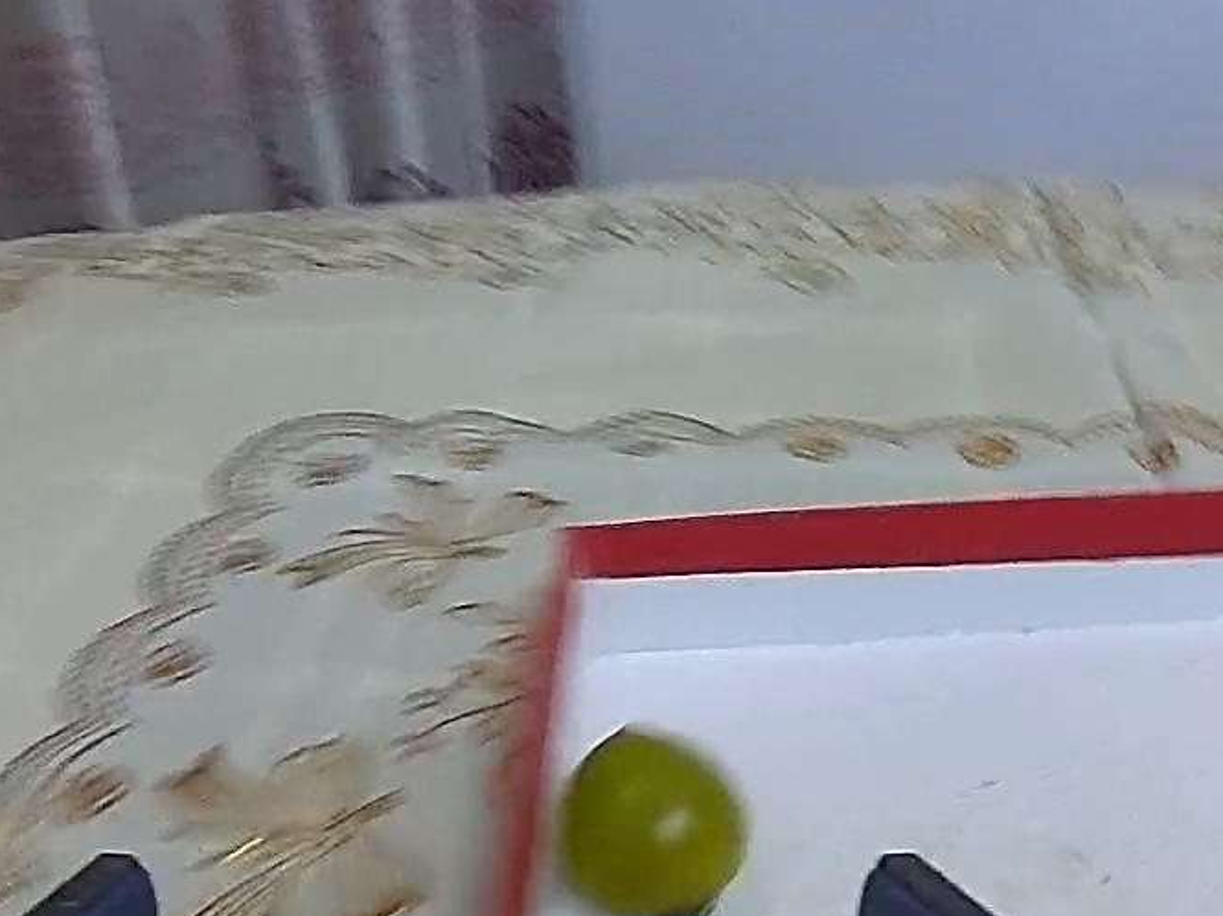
[request] What depth does the camera see the green round fruit at x=650, y=813 at? Tell me briefly.
[reply] About 247 millimetres.
[request] How wide does the green round fruit at x=650, y=813 measure? Tell me briefly.
[reply] Around 36 millimetres across.
